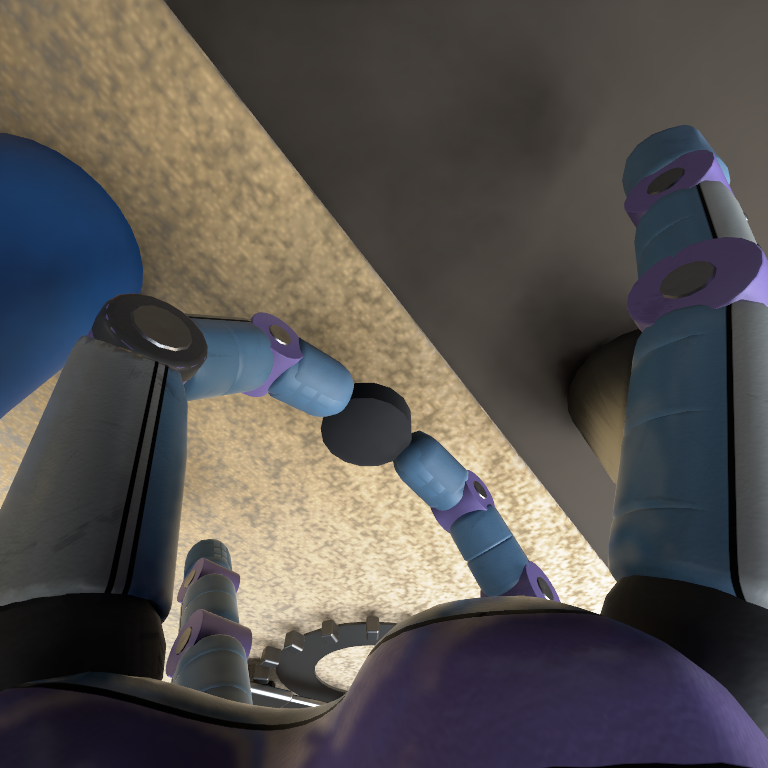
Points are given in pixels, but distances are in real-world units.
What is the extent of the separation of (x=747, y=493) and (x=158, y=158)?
0.183 metres

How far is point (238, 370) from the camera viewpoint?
10.6 cm

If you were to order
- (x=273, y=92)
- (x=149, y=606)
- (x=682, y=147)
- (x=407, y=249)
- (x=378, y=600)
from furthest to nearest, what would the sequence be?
(x=378, y=600)
(x=407, y=249)
(x=273, y=92)
(x=682, y=147)
(x=149, y=606)

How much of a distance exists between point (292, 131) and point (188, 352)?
0.104 meters

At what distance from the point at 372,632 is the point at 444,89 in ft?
1.081

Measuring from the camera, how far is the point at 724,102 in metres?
0.142

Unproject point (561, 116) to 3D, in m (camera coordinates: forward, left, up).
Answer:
(0.144, -0.065, 0.097)

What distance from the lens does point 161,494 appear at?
6.2cm

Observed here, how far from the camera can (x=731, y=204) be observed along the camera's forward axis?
82mm

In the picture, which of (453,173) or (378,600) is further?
(378,600)

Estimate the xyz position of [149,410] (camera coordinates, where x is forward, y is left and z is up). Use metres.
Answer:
(0.069, 0.041, -0.005)

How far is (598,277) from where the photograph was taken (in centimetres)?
17.6

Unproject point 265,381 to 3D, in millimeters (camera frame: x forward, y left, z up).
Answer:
(123, 37, 1)

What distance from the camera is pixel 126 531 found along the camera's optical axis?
0.177 ft

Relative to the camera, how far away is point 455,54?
134 millimetres

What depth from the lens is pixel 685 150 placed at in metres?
0.101

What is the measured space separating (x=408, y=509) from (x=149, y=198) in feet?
0.671

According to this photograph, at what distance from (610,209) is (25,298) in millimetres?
202

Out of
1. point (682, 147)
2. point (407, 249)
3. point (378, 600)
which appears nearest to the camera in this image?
point (682, 147)

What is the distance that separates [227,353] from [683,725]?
10.0 cm

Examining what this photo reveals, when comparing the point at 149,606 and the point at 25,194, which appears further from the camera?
the point at 25,194

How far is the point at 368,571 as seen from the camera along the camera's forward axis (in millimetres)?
279

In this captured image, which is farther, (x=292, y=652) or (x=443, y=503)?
(x=292, y=652)
